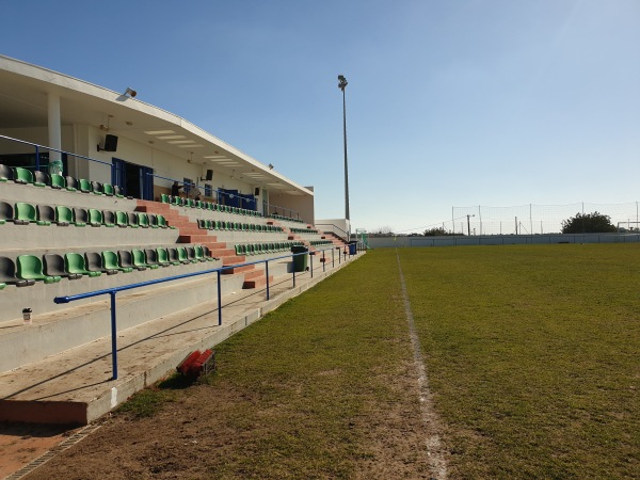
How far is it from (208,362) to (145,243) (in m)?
6.02

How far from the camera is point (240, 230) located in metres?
17.3

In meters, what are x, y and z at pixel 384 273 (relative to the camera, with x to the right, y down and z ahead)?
(2.39, 1.24, 16.88)

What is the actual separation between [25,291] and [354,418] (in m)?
4.59

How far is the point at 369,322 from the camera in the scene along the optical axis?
749cm

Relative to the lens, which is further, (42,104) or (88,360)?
(42,104)

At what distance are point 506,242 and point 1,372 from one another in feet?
169

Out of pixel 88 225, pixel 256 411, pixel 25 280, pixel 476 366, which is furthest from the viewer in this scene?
pixel 88 225

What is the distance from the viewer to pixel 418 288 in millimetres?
11938

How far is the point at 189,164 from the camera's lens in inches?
870

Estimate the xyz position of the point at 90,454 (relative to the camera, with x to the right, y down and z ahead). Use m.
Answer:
(-1.61, 1.51, 3.20)

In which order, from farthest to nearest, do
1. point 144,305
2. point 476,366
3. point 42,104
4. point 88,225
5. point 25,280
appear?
point 42,104 > point 88,225 > point 144,305 > point 25,280 > point 476,366

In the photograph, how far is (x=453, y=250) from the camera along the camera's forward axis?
3834cm

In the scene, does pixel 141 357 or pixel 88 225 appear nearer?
pixel 141 357

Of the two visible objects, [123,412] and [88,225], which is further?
[88,225]

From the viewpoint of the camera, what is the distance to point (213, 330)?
21.4 ft

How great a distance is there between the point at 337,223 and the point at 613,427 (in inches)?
1536

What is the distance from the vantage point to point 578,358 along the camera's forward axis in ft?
16.4

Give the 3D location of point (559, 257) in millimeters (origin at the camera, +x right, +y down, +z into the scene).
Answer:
(12520, 920, 23844)

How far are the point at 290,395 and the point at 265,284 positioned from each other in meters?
8.26

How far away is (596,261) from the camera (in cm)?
2011

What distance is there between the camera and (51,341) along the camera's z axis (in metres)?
5.20

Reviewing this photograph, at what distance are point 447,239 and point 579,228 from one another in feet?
48.1
